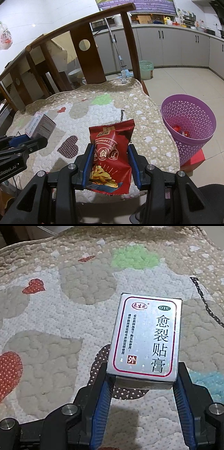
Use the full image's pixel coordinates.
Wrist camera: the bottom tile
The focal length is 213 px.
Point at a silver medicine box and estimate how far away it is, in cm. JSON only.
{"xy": [147, 340], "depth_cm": 10.4}
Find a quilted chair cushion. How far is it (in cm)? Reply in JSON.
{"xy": [14, 326], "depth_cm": 27.7}
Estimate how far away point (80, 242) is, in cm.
40.3
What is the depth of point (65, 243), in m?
0.397
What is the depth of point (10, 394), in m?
0.214
